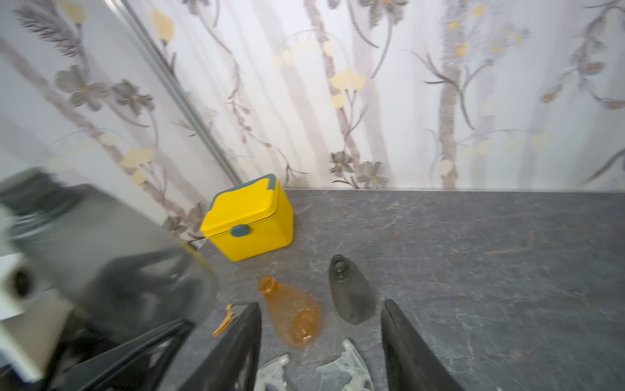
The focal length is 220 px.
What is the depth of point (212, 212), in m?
0.61
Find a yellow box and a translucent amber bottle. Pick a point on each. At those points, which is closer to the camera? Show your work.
Yellow box: at (248, 220), depth ≈ 56.0 cm
Translucent amber bottle: at (296, 315), depth ≈ 41.6 cm
Compare the depths: 41.6 < 56.0
Closer to the camera: translucent amber bottle
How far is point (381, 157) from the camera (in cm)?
64.4
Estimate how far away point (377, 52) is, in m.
0.49
